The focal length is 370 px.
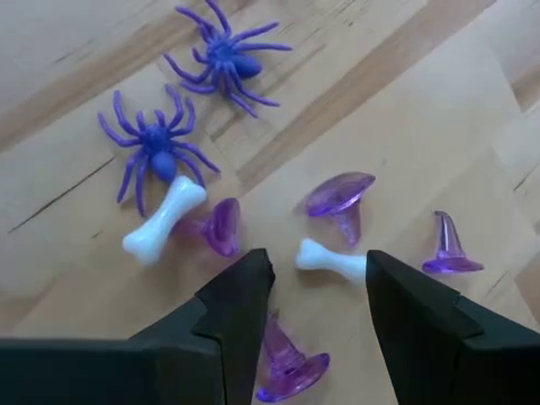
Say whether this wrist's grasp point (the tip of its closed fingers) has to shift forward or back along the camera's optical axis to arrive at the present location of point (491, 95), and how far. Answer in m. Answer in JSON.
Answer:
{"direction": "forward", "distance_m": 0.027}

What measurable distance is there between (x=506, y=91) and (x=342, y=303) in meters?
0.106

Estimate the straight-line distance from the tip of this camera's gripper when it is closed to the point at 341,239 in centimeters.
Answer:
1.4

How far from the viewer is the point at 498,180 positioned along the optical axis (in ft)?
0.454

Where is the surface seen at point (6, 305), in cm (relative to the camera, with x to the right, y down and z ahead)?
(-6.2, 2.4, 8.8)

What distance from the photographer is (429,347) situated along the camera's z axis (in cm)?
6.6

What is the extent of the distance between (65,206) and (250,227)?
0.156 feet

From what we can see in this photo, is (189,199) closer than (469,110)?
Yes

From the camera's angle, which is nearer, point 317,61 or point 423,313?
point 423,313

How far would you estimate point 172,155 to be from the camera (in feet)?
0.321

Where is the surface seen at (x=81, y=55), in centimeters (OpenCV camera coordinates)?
(-4.6, -3.6, 9.2)

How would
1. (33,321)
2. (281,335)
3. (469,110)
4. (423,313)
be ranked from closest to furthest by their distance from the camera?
(423,313) → (33,321) → (281,335) → (469,110)

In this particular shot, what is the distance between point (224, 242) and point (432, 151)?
0.265ft

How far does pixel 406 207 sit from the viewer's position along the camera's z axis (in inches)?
4.90

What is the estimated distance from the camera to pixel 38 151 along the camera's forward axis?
0.294 ft

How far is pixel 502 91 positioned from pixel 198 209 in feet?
0.410

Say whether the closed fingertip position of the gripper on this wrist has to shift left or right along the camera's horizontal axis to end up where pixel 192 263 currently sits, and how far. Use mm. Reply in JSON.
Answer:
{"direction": "left", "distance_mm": 37}

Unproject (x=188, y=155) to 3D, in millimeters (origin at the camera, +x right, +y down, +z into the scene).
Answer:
(-22, -13, 101)

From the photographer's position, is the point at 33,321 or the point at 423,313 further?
the point at 33,321

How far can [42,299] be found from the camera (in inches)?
3.57

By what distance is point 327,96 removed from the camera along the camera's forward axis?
0.373 feet

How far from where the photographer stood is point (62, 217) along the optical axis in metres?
0.092

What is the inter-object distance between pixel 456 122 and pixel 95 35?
0.119 meters

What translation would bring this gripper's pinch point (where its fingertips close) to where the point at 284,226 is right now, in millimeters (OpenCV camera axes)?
(-11, -13, 1)

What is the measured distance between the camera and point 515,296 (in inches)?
5.63

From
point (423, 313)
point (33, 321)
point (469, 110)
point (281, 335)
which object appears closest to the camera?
point (423, 313)

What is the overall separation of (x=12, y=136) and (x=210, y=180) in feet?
0.155
